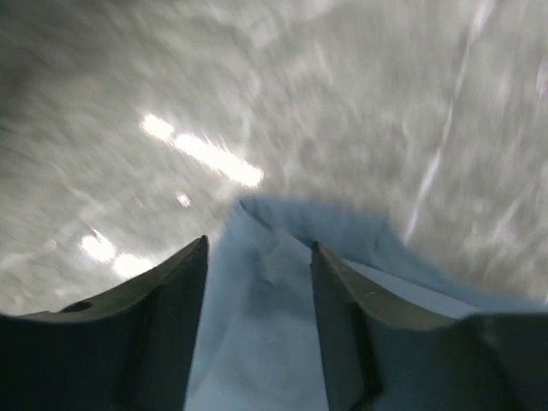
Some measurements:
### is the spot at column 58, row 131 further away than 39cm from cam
nope

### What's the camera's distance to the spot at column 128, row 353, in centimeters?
approx. 7.2cm

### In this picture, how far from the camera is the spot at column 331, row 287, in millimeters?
approx. 104mm

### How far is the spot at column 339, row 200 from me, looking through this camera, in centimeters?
approx. 22.3cm

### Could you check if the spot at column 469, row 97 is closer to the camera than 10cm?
nope

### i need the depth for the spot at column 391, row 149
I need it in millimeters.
approx. 222mm

